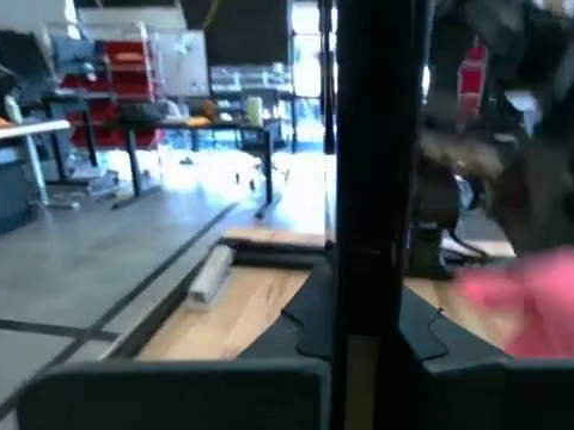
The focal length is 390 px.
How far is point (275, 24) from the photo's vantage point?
3818 mm

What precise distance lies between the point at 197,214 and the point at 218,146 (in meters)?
1.555

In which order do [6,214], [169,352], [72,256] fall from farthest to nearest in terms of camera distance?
1. [6,214]
2. [72,256]
3. [169,352]

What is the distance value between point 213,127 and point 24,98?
2222mm

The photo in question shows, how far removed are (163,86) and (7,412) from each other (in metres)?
3.585

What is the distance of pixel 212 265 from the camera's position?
619 mm

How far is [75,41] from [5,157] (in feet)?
5.439

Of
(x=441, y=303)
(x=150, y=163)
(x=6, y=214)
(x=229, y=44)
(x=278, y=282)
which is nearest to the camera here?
(x=441, y=303)

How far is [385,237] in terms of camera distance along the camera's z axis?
6.2 centimetres

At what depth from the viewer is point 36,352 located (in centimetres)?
189.2

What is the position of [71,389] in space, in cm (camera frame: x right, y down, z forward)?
(-1.9, 1.5, 3.5)

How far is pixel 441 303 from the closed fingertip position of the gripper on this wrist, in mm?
501

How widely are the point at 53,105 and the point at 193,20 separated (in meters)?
1.848

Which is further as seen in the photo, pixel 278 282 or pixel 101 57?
pixel 101 57

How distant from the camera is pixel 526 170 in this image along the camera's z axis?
198 millimetres

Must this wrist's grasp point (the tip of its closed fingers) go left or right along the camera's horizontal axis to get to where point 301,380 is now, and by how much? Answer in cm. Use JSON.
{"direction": "left", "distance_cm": 1.7}

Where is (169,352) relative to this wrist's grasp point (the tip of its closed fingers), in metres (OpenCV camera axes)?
(-0.161, 0.148, 0.372)

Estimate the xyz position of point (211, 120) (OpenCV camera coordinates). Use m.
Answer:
(-0.703, -0.890, 3.695)

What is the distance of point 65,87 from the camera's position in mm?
4600

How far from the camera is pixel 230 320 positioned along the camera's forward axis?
1.778 ft

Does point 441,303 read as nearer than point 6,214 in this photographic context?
Yes

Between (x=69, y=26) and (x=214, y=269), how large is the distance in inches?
195.73

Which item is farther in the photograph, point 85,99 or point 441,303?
point 85,99

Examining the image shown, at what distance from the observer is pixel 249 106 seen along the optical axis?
11.393 ft

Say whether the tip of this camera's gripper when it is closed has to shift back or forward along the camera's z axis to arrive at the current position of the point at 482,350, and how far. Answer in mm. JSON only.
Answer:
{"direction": "back", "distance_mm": 49}

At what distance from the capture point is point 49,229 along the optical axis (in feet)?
11.358

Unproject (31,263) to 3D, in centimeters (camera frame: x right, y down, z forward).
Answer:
(-179.8, 34.3, 285.6)
